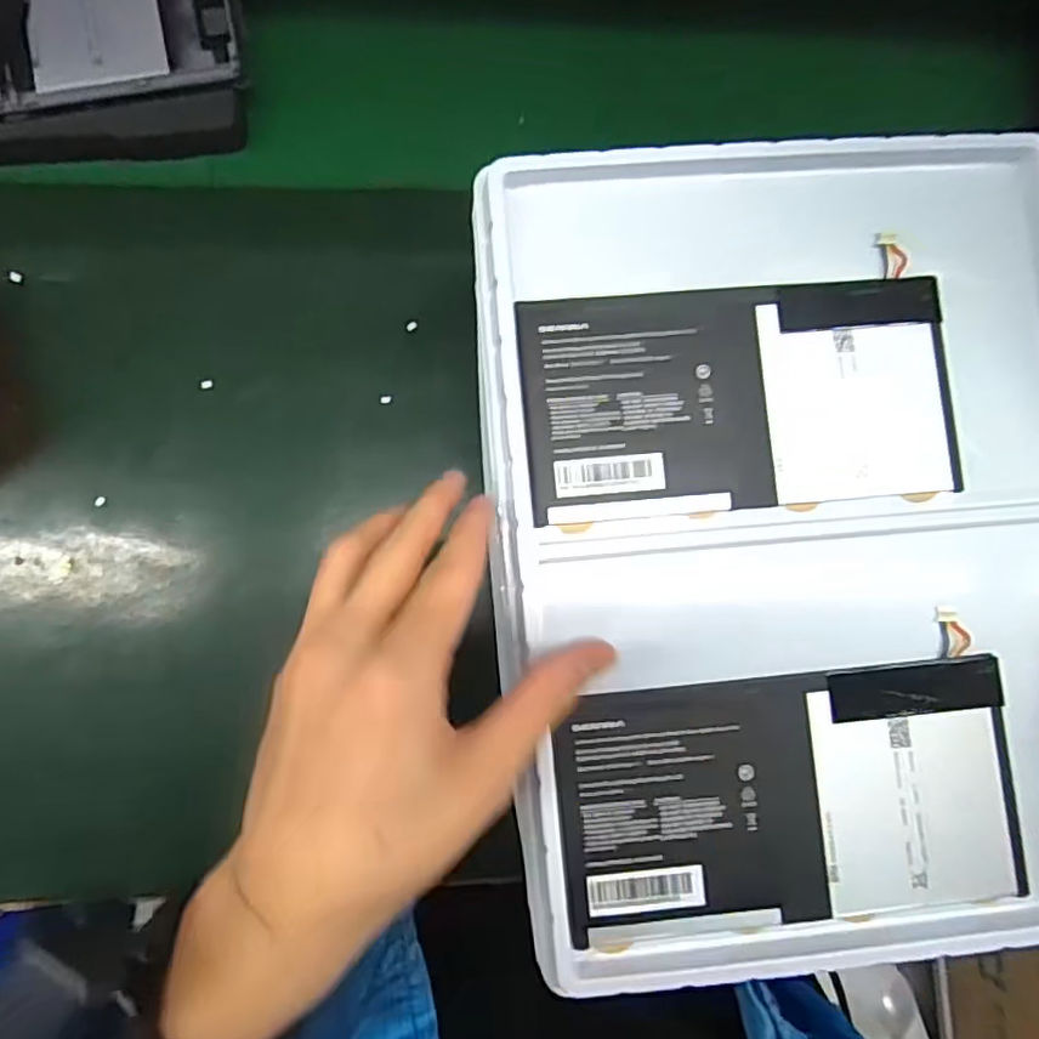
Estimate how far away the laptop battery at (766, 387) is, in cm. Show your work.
Endpoints: (525, 418), (949, 378)
Actual size ≈ 17.2 cm
Apparent size = √((949 − 525)² + (418 − 378)²) = 426 px
Focal length ≈ 690 px
Distance = focal length × actual size ÷ apparent size = 690 × 17.2 ÷ 426 = 27.9 cm
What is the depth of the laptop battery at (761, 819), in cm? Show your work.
Endpoints: (561, 825), (1012, 772)
Actual size ≈ 17.6 cm
Apparent size = √((1012 − 561)² + (825 − 772)²) = 454 px
Distance = focal length × actual size ÷ apparent size = 690 × 17.6 ÷ 454 = 26.7 cm
